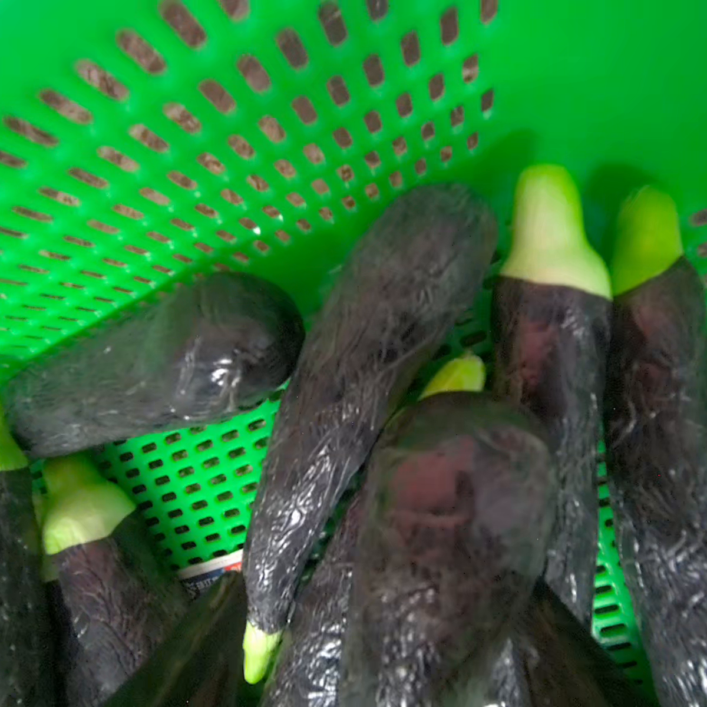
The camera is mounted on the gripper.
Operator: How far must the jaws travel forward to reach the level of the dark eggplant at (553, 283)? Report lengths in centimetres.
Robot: 2.7 centimetres.
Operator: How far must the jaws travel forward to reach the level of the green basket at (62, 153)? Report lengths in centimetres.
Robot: 1.6 centimetres.
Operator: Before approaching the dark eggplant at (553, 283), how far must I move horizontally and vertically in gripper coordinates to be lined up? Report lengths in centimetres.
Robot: 4.1 centimetres right, then 6.3 centimetres up.
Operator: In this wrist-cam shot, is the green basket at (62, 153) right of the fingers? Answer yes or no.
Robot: No.
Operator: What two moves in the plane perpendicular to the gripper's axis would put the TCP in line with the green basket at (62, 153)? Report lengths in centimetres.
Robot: 5.6 centimetres left, then 8.8 centimetres up.
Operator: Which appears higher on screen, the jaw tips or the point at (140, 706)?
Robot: The jaw tips.
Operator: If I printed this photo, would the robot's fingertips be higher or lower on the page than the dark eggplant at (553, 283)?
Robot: Lower.
